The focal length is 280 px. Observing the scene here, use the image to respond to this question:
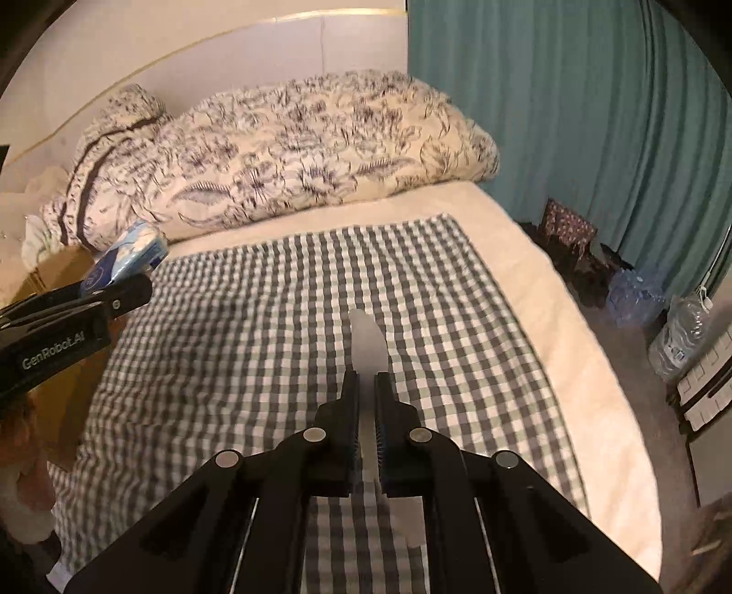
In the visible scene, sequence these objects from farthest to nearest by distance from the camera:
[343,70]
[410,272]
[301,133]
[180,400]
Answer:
[343,70]
[301,133]
[410,272]
[180,400]

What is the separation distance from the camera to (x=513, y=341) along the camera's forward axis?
257mm

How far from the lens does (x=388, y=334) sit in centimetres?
29.2

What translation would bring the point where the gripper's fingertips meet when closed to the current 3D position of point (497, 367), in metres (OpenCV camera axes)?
(0.125, 0.021, 0.117)

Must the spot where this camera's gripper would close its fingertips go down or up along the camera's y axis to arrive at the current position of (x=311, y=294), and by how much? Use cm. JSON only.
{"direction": "up", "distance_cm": 5.2}

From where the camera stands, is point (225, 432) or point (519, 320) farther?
point (519, 320)

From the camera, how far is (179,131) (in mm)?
449

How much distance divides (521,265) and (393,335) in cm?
22.2

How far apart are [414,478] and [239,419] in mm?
222

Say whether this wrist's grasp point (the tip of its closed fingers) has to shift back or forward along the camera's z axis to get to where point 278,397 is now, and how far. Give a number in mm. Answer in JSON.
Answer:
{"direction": "forward", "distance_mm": 122}

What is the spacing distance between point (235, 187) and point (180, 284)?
0.652ft

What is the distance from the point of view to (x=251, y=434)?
22.0cm

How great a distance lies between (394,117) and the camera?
0.51 meters

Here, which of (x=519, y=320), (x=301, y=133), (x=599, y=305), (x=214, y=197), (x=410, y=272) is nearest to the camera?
(x=519, y=320)

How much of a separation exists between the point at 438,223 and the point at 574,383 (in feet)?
0.97

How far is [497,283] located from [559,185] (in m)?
1.53

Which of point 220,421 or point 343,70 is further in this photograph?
point 343,70

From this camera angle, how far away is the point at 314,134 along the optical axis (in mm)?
482

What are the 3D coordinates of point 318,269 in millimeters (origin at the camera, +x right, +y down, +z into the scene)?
(-62, -49, 368)

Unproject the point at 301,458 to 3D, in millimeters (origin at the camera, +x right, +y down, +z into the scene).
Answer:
(-16, 39, 64)

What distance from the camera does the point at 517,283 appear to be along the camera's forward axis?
33.0cm

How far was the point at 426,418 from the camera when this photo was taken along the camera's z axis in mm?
226

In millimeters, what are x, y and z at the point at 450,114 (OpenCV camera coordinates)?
(206, -468, 545)

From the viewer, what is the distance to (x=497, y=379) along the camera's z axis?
0.24 metres

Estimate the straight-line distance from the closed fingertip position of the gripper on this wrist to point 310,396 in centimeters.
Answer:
14.0

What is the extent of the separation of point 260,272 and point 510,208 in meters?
1.52

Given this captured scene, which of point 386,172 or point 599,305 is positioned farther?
point 599,305
